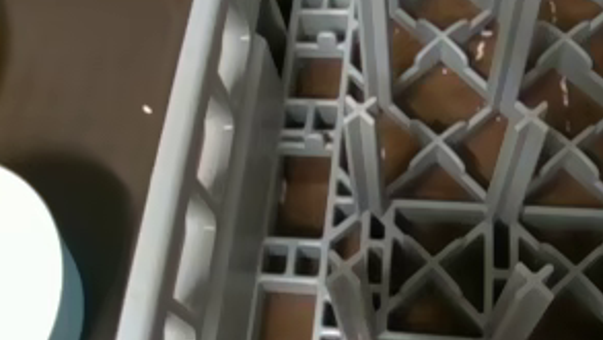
Tell me how far it is between the grey rack at (534, 209) and the spot at pixel (601, 324).
1. 0.051 metres 2. 0.134 metres 3. 0.083 metres 4. 0.032 metres
Answer:
1.
How far back from the lens is the grey rack at (534, 209)?
1. 0.268 metres 2. 0.086 metres 3. 0.472 metres 4. 0.152 metres
Answer:
1.
Tell me which of the spot at pixel (196, 89) and the spot at pixel (50, 254) sits nearer to the lens.
1. the spot at pixel (196, 89) 2. the spot at pixel (50, 254)
Answer:
1.
Which object, the spot at pixel (237, 95) or the spot at pixel (159, 225), has more distance to the camera?
1. the spot at pixel (237, 95) 2. the spot at pixel (159, 225)
Answer:
1.
Give me the range from the camera to the spot at pixel (381, 235).
1. 0.098 metres 2. 0.138 metres 3. 0.277 metres 4. 0.195 metres
Answer:
3.
How far away does the spot at pixel (575, 219) sit from the point where this was shot?
1. 0.264 metres 2. 0.419 metres 3. 0.667 metres
Answer:
1.
dist the spot at pixel (196, 89) to the spot at pixel (381, 235)?
1. 0.105 metres 2. 0.202 metres
Answer:
1.
How far is the spot at pixel (601, 324) from me, looking through this camera?
1. 0.249 metres 2. 0.370 metres
Answer:
1.
